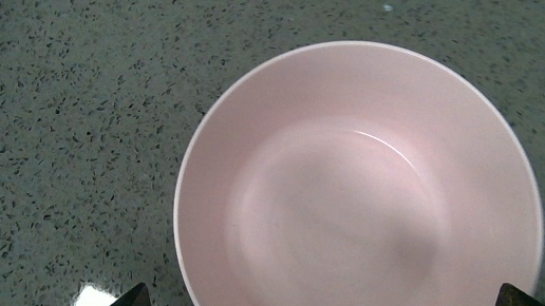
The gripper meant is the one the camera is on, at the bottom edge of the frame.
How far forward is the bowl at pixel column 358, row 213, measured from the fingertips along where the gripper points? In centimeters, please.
Around 7.5 cm to go.
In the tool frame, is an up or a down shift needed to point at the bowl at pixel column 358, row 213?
Move the gripper down.
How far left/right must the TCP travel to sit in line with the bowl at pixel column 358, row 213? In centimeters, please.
Probably 2.5 cm to the right.
